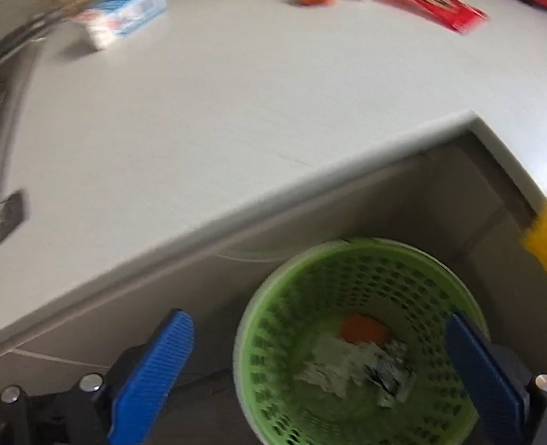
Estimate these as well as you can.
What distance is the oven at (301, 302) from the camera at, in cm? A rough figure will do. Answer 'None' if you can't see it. None
Distance from pixel (278, 261) to pixel (67, 192), in cm? A rough figure will do. 22 cm
How far into the scene is pixel (374, 173), counting from the camera, in cm? A rough figure will do. 25 cm
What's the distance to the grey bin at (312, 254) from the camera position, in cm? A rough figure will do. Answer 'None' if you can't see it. None
Where in the image do you see the green perforated bin, and how far from the camera (in cm)? Answer 'None' if you can't see it. (355, 356), 49 cm
